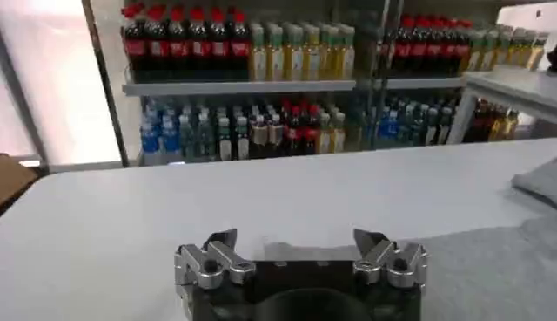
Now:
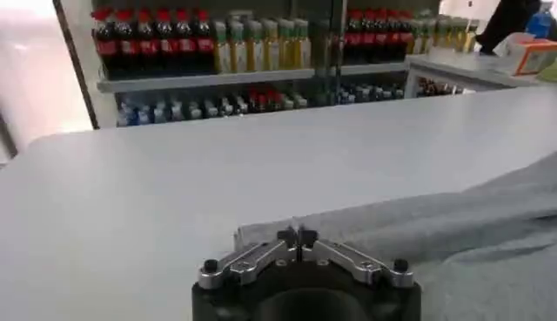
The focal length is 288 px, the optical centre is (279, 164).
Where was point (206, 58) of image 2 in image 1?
[240, 64]
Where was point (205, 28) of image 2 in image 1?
[241, 30]
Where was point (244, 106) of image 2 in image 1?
[276, 117]
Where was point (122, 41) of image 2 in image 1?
[151, 41]
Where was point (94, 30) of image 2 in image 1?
[123, 28]
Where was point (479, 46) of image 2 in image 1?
[547, 64]
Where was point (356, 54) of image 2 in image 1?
[404, 66]
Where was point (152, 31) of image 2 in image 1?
[184, 32]
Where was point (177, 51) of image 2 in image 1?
[209, 54]
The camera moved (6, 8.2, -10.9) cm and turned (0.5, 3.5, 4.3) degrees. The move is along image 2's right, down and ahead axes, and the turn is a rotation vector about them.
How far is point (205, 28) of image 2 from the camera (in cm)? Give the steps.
Same point in image 1: (241, 30)
Lens distortion: small
Without the rotation = (241, 30) rotated by (-0.5, -3.5, -4.3) degrees = (213, 35)
Shift in x = 213 - 205 = 8 px, too small to triangulate
Estimated depth ≈ 112.9 cm
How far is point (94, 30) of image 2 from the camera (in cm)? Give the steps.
Same point in image 1: (123, 28)
Lens distortion: small
Without the rotation = (123, 28) rotated by (-0.5, -3.5, -4.3) degrees = (90, 39)
Shift in y = 39 - 30 = 9 px, too small to triangulate
Estimated depth ≈ 103.2 cm
